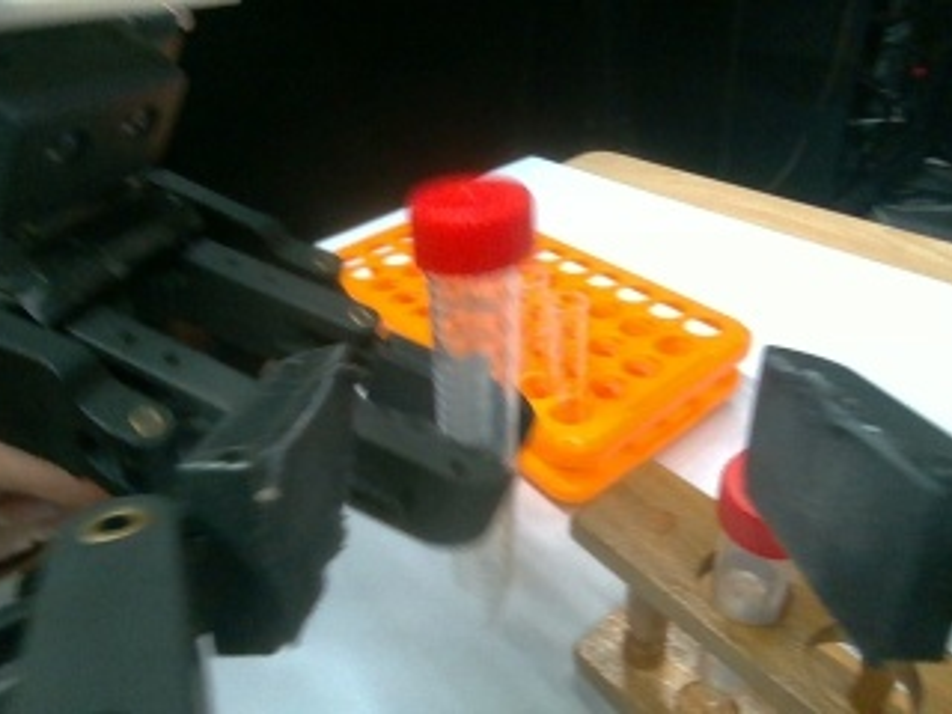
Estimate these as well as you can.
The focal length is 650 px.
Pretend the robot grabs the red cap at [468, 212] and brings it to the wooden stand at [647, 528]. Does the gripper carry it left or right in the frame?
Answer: right
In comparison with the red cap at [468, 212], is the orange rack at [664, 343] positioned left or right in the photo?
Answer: right
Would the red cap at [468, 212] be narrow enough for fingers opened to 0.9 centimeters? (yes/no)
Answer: no
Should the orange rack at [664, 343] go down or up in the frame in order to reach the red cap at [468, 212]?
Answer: up
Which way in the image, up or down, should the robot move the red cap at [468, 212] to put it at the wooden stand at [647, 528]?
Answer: down
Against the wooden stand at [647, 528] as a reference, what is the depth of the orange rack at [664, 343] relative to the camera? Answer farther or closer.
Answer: farther
